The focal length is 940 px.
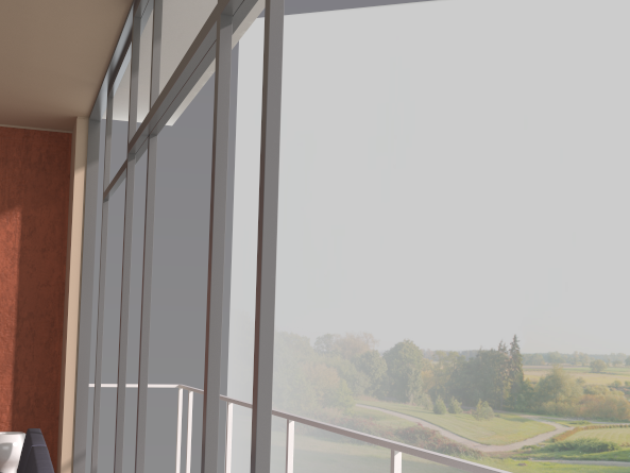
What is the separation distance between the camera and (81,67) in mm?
6162

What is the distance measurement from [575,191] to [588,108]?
6.70 ft

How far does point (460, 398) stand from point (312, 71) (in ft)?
31.2

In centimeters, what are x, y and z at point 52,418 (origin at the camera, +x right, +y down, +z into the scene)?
(-214, 149, 775)

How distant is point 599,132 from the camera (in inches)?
888

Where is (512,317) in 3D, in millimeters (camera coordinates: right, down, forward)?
(4842, 1976, 22814)

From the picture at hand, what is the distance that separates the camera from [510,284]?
2293 cm

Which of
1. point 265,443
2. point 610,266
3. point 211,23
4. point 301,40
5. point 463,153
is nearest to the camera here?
point 265,443

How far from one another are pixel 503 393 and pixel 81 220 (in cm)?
1701

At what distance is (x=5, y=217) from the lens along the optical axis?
7.81 meters

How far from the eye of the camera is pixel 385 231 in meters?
24.3

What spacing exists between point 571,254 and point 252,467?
2117 centimetres

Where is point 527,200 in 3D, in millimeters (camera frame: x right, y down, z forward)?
(5231, -889, 23021)

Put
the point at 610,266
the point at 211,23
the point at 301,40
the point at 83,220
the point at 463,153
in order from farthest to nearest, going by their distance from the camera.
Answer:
the point at 301,40 → the point at 463,153 → the point at 610,266 → the point at 83,220 → the point at 211,23

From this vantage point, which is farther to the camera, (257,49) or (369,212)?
(257,49)

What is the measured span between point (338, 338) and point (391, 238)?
2942 millimetres

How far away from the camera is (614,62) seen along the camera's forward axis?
74.3 feet

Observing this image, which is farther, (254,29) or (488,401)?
(254,29)

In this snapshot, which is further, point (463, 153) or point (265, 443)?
point (463, 153)

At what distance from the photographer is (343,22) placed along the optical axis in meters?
25.4

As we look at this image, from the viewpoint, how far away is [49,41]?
566 cm

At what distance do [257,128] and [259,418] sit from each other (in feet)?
78.8

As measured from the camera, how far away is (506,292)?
904 inches
